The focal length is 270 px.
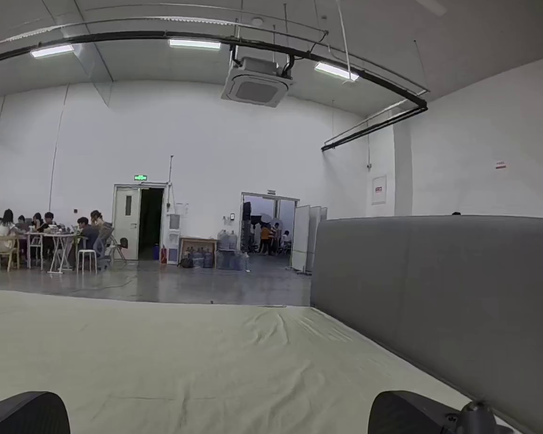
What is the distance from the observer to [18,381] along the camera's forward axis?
13.35 inches

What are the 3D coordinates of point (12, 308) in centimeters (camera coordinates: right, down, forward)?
(-112.6, 35.1, 73.8)

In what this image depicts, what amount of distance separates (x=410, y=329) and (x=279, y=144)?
7.68m

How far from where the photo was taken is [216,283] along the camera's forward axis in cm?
473.4

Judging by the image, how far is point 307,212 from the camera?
283.05 inches

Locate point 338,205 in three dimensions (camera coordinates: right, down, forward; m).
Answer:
(2.158, -0.410, 8.539)

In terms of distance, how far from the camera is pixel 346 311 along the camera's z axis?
1185 millimetres

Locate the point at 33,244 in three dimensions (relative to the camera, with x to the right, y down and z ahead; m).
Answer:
(-4.653, 0.322, 3.852)

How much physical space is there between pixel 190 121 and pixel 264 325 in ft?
23.94

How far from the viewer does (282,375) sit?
65.6 centimetres

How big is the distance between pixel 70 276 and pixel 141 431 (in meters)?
4.74

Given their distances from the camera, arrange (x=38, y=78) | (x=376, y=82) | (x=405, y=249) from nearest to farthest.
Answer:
1. (x=405, y=249)
2. (x=376, y=82)
3. (x=38, y=78)

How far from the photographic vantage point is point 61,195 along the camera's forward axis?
5892mm

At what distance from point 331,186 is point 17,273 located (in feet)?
28.04

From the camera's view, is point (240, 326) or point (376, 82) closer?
point (240, 326)

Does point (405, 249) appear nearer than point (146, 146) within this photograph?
Yes

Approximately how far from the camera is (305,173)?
8261 mm

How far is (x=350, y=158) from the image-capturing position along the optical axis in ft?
28.93

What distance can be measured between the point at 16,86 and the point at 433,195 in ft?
41.62

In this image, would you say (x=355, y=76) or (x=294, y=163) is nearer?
(x=355, y=76)

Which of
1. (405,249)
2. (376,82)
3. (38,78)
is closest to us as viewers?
(405,249)

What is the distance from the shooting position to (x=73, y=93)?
610.6 centimetres

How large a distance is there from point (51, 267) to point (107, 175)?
11.000ft
